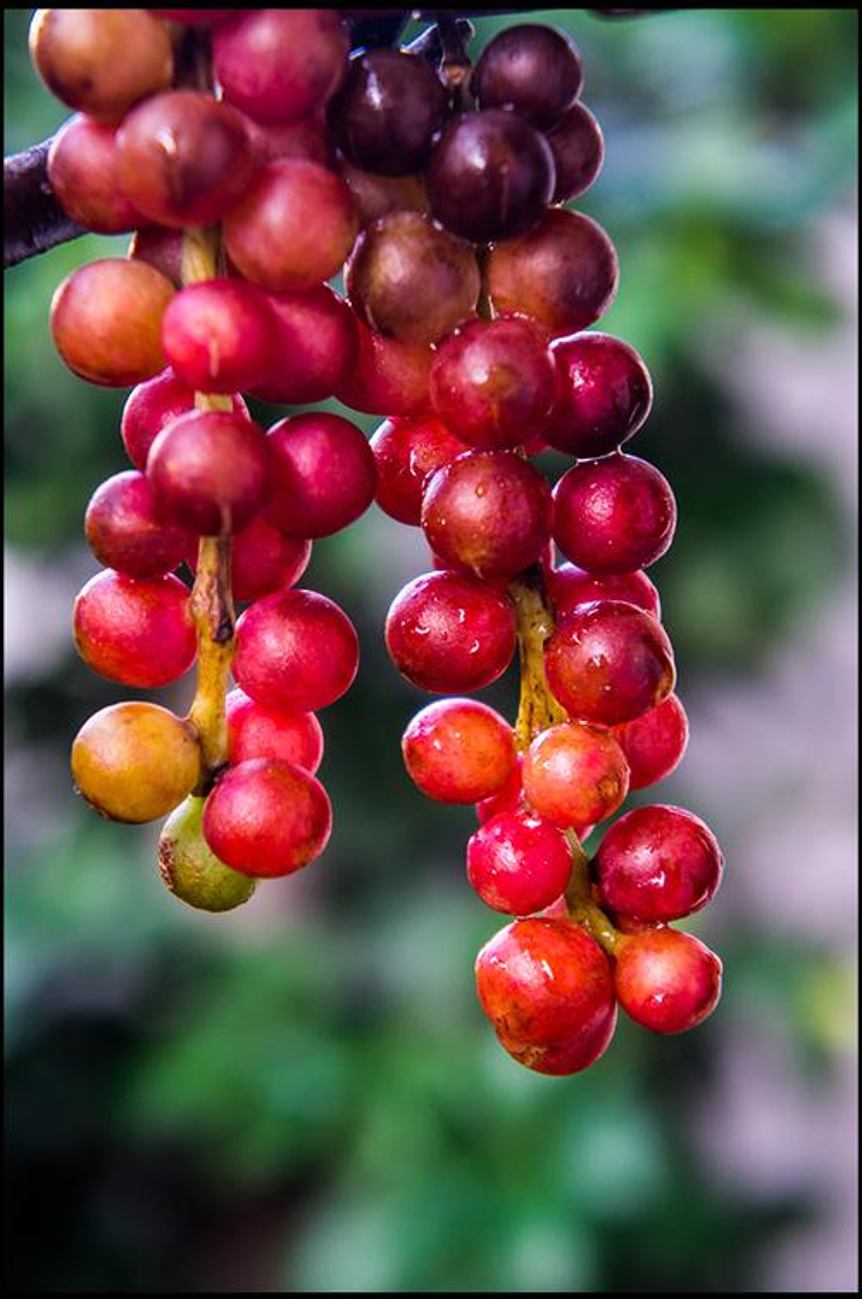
Input: Hey, how wide's the red grape at 185,157?
Output: Approx. 0.013 meters.
Input: open gripper how much for the yellow-green grape at 135,761?
Output: Approx. 0.013 meters.
Input: Quick one: depth of the red grape at 185,157?
Output: Approx. 0.225 meters.
